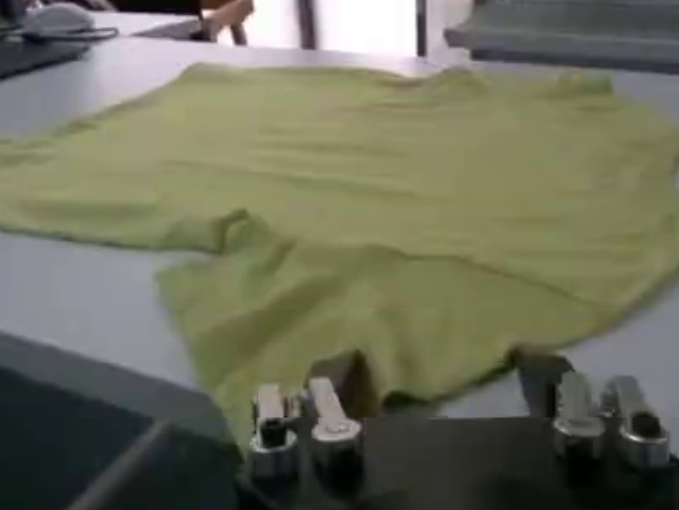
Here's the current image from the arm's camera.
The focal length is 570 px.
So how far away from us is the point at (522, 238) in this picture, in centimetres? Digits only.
31
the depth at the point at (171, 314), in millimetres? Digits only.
276
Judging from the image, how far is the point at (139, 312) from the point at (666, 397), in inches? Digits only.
9
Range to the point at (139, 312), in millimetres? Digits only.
285
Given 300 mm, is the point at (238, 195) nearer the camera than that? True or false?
false
